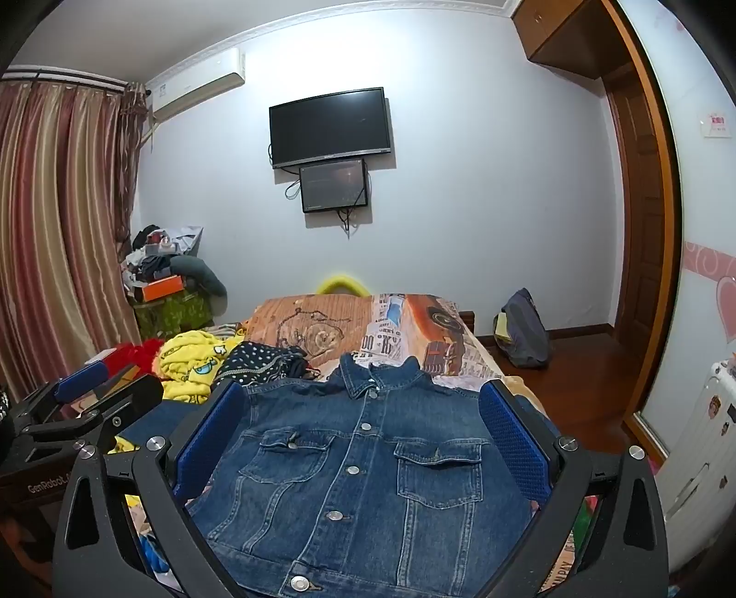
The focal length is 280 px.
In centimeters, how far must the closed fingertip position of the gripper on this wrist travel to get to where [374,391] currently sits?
44.4

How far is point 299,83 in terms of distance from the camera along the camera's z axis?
141.3cm

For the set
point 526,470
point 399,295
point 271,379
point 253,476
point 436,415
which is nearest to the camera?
point 526,470

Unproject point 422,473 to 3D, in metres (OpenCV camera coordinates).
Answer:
(0.088, 0.238, 0.342)

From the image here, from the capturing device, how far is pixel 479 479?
30.7cm

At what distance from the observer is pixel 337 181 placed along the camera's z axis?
1.53 metres

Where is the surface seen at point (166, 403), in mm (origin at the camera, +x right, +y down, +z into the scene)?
(-478, 246, 554)

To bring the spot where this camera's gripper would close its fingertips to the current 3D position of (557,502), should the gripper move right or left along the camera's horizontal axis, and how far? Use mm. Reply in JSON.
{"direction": "right", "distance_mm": 46}

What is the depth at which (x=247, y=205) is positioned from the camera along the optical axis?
171.1 centimetres

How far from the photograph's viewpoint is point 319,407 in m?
0.51

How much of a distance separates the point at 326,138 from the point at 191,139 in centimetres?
109.7

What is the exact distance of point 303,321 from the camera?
3.117 ft

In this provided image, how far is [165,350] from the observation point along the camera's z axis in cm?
74.0

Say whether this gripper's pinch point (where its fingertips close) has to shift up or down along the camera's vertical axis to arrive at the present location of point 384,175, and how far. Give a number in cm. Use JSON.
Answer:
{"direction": "up", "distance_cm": 79.6}

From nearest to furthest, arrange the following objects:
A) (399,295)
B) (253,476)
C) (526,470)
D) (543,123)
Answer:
1. (526,470)
2. (253,476)
3. (399,295)
4. (543,123)

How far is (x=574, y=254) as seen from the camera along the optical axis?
1.52m

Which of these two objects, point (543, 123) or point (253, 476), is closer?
point (253, 476)

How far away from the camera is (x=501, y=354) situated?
1628 mm

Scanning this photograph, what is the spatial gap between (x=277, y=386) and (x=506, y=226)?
1.60 meters

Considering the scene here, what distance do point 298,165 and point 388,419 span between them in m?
1.59

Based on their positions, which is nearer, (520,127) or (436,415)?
(436,415)

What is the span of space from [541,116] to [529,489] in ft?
6.91

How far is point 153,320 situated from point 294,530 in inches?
72.59

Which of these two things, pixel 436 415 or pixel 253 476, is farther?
pixel 436 415

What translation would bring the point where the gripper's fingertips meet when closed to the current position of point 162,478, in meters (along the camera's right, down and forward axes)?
(-0.052, 0.009, -0.079)

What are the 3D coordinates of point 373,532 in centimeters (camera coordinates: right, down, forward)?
(1.4, 23.6, 22.3)

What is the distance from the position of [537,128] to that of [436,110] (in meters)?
0.69
